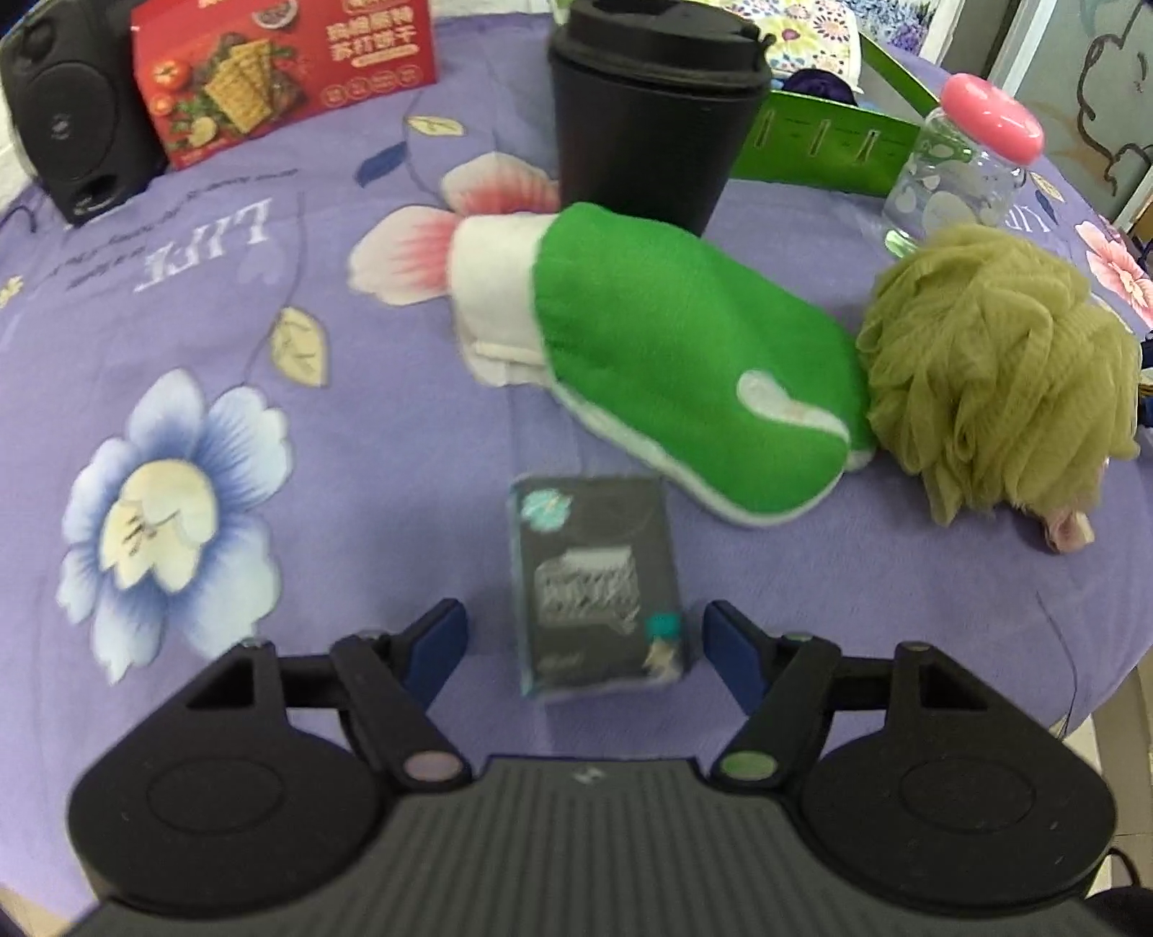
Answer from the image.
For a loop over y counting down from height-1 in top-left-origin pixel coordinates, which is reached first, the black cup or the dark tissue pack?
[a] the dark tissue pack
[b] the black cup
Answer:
[a] the dark tissue pack
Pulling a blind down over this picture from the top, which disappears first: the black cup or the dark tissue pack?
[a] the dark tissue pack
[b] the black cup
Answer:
[b] the black cup
